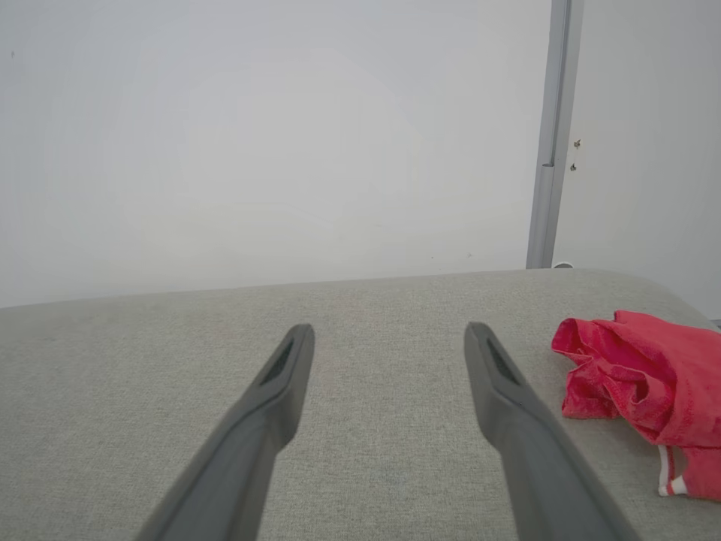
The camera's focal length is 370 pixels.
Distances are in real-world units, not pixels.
distance from the point at <16, 80> to the point at <248, 264>: 443 mm
measured distance the point at <218, 402> to the point at <49, 33>: 605 mm
camera range to the point at <16, 80>: 568 mm
